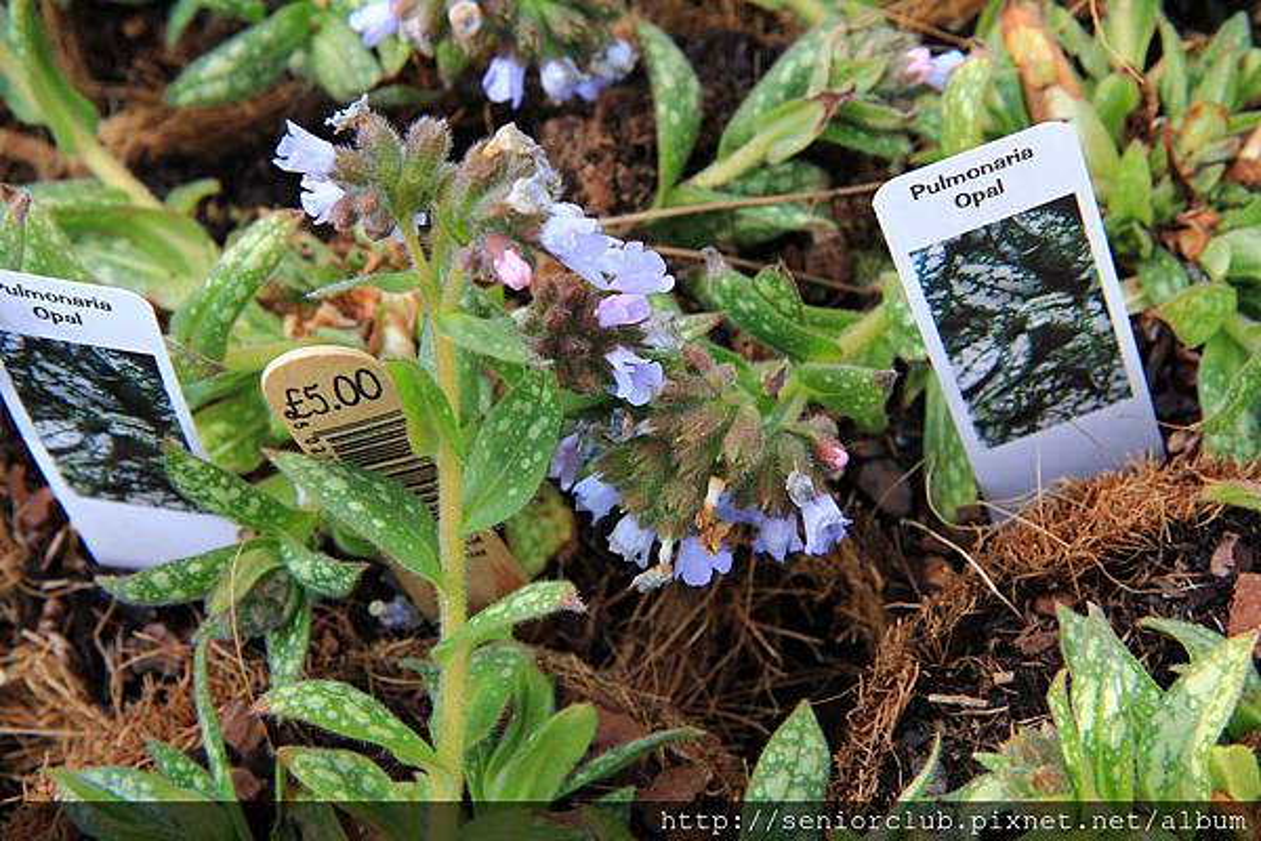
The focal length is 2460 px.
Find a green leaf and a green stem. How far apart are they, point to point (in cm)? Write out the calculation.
Green leaf: at (671, 104), depth ≈ 74.1 cm
Green stem: at (446, 545), depth ≈ 60.0 cm
Offset across the image ≈ 13.8 cm
Depth offset = 74.1 - 60.0 = 14.1 cm
Straight-line distance = sqrt(offset across the image^2 + depth offset^2) = sqrt(13.8^2 + 14.1^2) = 19.7 cm
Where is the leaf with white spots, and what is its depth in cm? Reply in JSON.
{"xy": [349, 718], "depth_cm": 58.7}
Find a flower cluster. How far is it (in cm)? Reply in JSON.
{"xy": [705, 480], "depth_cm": 60.7}
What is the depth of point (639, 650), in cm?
70.7
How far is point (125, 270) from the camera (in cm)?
73.9
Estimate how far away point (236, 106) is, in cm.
81.1
